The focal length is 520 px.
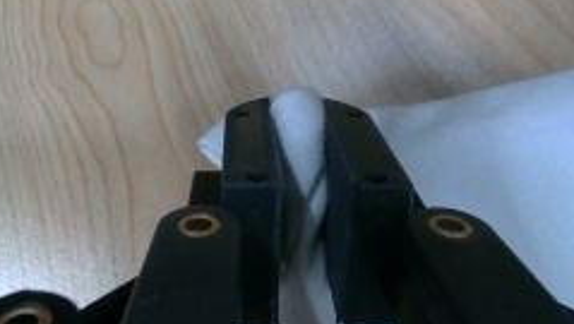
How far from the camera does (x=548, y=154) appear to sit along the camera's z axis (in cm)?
13.0

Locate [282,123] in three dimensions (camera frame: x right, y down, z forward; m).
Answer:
(-0.001, -0.007, 0.099)

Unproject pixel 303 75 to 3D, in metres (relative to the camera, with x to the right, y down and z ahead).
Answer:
(0.004, -0.024, 0.144)

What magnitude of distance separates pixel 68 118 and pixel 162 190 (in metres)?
0.032

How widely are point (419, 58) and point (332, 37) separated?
2.5cm

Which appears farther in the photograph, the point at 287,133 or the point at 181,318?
the point at 287,133

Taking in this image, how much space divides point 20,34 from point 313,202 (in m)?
0.099

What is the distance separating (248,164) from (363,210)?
0.019 meters

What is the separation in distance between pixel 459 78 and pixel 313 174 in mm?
73

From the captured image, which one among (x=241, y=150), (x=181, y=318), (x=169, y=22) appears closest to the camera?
(x=181, y=318)

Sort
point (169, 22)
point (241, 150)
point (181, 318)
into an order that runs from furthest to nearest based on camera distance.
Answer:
point (169, 22), point (241, 150), point (181, 318)

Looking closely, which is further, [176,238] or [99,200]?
[99,200]

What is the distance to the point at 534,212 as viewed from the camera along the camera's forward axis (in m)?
0.125

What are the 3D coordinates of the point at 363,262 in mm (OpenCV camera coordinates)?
(11, 15, 81)

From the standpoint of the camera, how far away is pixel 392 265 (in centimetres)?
8.1

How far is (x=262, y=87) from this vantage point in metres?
0.141

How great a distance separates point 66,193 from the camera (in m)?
0.124

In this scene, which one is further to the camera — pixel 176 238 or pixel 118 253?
pixel 118 253

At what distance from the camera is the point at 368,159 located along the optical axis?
85 mm

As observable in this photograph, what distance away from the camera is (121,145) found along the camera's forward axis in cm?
13.0

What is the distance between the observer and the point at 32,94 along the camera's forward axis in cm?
13.2

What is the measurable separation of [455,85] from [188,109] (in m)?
0.073

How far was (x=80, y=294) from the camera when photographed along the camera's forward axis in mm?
117
